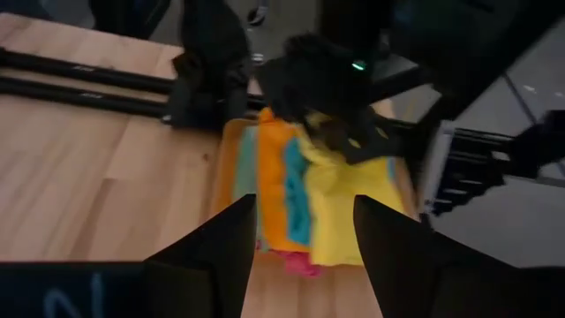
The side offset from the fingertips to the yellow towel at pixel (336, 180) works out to 4 cm right.
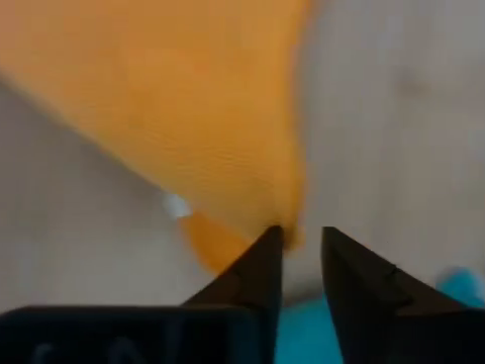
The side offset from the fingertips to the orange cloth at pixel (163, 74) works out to 5 cm left.
